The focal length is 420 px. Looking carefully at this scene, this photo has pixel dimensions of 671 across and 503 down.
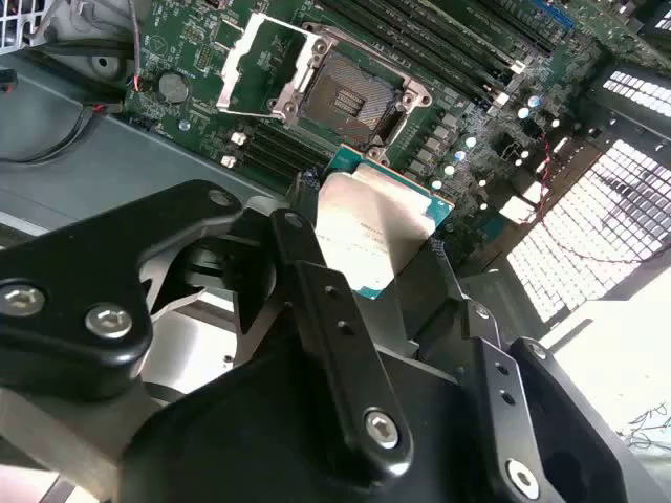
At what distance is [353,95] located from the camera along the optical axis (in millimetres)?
295

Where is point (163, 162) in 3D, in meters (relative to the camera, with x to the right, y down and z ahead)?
(-0.122, -0.061, 0.294)

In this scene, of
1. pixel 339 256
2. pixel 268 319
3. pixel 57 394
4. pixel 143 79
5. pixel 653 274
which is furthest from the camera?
pixel 143 79

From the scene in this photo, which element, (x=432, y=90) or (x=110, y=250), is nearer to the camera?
(x=110, y=250)

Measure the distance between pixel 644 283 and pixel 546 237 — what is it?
3.64 inches

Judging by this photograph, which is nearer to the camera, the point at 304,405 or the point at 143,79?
the point at 304,405

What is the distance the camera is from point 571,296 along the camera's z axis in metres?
0.257

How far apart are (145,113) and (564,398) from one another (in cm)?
31.4

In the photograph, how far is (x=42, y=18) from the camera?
0.899 feet

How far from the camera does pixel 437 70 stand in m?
0.284

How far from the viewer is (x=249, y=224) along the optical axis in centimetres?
11.5

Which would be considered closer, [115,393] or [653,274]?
[115,393]

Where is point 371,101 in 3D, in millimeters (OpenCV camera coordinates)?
(27, -105, 296)

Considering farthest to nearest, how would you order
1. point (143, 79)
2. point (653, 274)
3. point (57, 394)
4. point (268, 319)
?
point (143, 79), point (653, 274), point (268, 319), point (57, 394)

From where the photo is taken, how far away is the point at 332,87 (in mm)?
291

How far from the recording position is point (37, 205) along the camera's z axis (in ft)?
0.675

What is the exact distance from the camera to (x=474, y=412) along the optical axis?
3.23 inches

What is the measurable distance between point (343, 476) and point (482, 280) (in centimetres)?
28.3

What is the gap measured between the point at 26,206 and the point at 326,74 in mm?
195

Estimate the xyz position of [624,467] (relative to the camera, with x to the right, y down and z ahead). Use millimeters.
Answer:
(59, 45, 84)

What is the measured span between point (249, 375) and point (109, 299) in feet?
0.086

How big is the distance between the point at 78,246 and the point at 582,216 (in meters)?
0.296

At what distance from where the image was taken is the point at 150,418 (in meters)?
0.062
